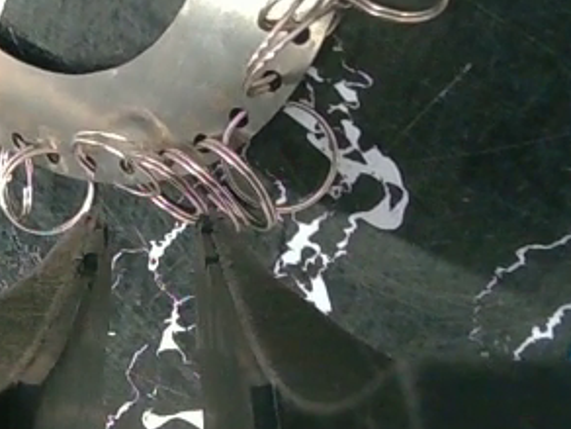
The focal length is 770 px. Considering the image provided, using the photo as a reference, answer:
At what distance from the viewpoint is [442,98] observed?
0.138 metres

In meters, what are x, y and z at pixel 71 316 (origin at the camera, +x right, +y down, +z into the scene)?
(-0.026, 0.012, 0.091)

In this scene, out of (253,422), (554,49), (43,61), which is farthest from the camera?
(43,61)

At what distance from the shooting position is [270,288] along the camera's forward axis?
0.104 meters

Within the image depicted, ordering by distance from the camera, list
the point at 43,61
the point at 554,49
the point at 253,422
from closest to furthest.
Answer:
the point at 253,422, the point at 554,49, the point at 43,61

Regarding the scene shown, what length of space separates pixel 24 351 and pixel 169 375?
136 millimetres

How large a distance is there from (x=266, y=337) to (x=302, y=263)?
84 millimetres

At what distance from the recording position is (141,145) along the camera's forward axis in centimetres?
16.4

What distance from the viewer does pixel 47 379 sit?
0.073 metres

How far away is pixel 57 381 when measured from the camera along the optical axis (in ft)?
0.260

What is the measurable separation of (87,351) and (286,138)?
0.066 meters

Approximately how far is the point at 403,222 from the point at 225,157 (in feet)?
0.120

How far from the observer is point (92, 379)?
0.119m

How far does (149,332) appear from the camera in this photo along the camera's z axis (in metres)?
0.206

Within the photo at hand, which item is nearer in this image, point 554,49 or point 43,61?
point 554,49

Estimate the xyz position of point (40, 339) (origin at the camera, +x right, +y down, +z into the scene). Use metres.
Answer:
(-0.027, 0.014, 0.083)

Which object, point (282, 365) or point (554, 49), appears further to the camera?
point (554, 49)

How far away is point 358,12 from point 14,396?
0.315ft

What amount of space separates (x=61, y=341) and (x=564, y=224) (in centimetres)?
9.2

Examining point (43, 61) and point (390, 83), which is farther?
point (43, 61)

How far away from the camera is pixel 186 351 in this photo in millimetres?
203

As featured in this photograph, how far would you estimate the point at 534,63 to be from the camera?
12.8 centimetres

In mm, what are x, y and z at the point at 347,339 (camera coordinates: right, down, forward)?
(6, 14, 89)
